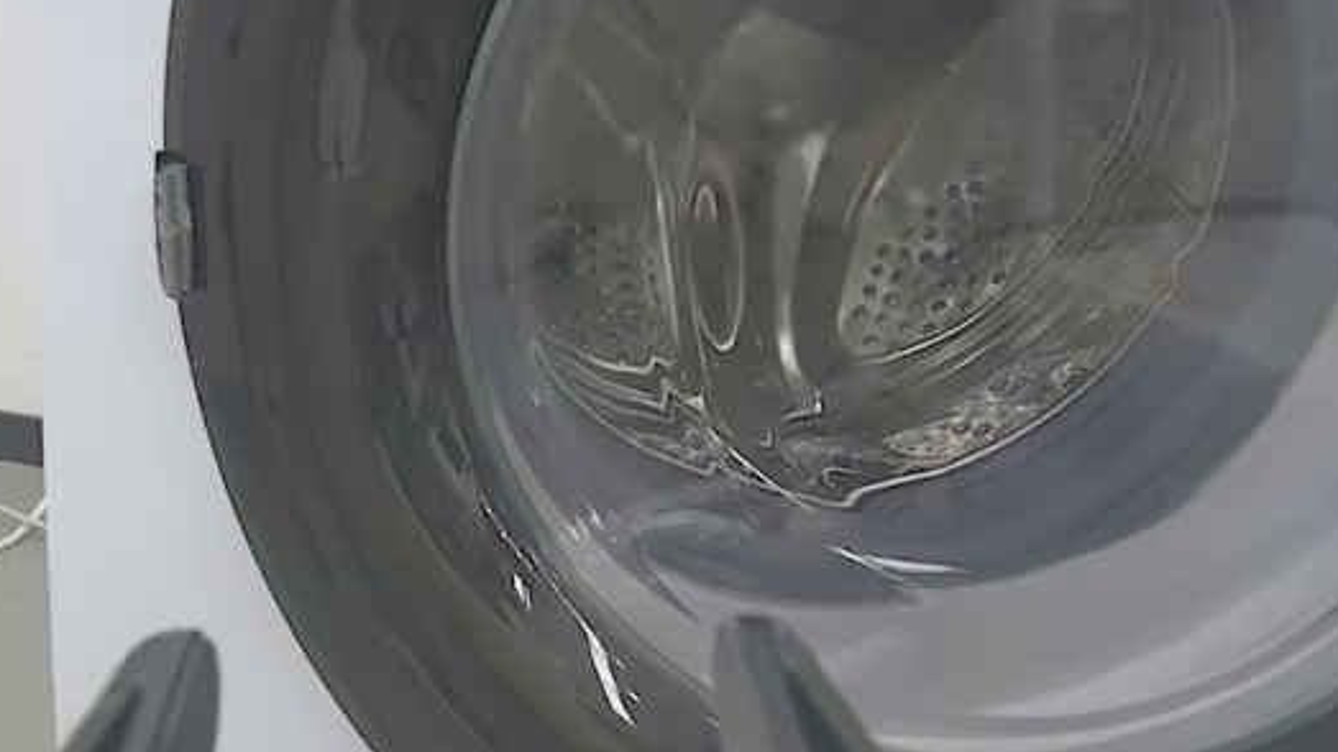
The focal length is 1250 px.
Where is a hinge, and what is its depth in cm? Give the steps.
Pixel: (172, 226)
Edge pixels: (167, 149), (183, 296)
Span in pixels = √((183 − 167)² + (296 − 149)²) = 148 px
Actual span ≈ 4.8 cm
Depth = focal length × actual span ÷ span in pixels = 1250 × 4.8 ÷ 148 = 40.5 cm
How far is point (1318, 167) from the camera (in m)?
0.430
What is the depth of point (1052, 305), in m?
0.488
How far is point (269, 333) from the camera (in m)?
0.443
